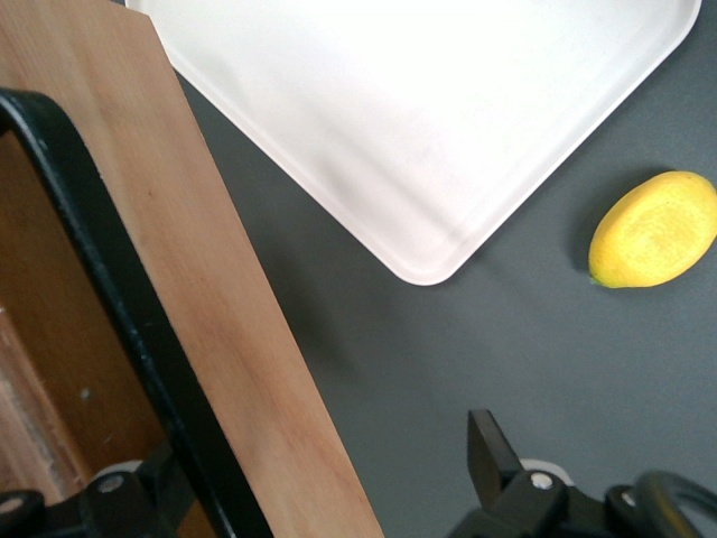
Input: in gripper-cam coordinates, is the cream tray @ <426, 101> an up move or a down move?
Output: Up.
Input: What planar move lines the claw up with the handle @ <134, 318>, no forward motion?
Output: 45 mm left; 48 mm up.
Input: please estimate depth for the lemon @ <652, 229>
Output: 265 mm.
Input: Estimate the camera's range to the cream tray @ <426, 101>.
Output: 323 mm.
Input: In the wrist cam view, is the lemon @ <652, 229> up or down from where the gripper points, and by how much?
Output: 64 mm up.
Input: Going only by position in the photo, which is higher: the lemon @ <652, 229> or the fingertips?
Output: The lemon @ <652, 229>.
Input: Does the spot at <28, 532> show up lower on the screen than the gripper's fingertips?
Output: Yes.
